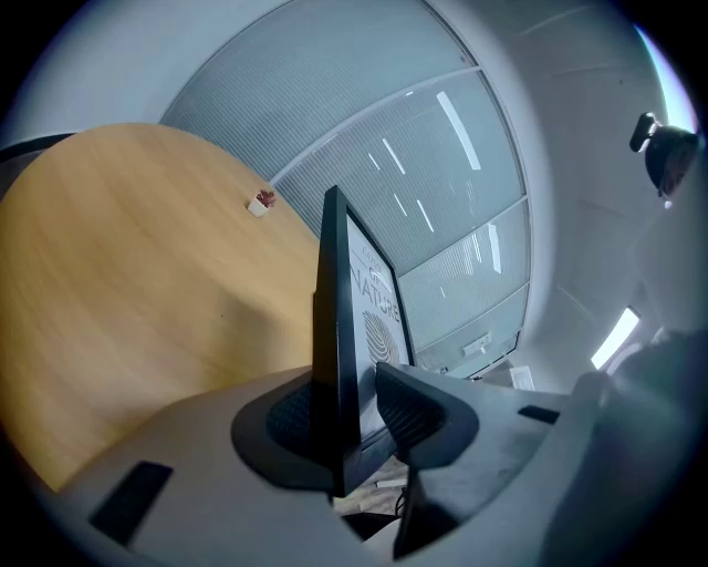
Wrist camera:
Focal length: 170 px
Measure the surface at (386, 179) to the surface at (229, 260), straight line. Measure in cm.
101.2
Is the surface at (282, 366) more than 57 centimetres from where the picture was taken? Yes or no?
No
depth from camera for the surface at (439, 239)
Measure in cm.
117.7
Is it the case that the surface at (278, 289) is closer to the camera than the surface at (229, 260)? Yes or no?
No
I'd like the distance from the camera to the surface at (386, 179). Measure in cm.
94.8
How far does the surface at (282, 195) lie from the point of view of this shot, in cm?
95.6
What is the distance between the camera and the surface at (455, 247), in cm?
121.8
